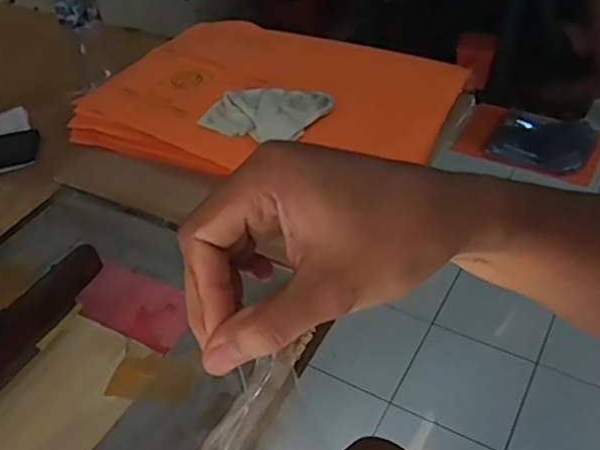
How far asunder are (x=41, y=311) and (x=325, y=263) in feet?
1.434

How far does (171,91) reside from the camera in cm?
96.0

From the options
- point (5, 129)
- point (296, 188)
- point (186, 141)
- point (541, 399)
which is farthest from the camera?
point (541, 399)

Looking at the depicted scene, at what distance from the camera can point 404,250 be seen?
242mm

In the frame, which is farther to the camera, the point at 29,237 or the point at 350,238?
the point at 29,237

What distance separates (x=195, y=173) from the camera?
2.635 feet

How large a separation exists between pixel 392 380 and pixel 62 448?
3.761 feet

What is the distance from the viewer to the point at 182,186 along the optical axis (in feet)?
2.593

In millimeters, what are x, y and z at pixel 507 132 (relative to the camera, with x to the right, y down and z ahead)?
(850, -375, 2471)

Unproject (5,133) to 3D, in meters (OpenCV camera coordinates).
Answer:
(-0.464, -0.143, 0.938)

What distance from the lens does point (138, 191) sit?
0.815 metres

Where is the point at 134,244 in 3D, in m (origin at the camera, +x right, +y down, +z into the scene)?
(-0.205, 0.024, 0.734)

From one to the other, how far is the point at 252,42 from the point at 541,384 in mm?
1060

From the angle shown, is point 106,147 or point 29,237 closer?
point 29,237

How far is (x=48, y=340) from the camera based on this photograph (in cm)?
63.4

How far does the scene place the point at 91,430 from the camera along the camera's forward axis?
563mm

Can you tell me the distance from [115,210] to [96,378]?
0.874 ft

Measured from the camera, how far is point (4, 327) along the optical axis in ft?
1.804

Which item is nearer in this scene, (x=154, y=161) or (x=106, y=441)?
(x=106, y=441)

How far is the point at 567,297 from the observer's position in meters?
0.351

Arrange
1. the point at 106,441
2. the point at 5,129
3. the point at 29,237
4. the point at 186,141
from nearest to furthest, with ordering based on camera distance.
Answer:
the point at 106,441 < the point at 29,237 < the point at 186,141 < the point at 5,129

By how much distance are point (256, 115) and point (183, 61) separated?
0.265 metres
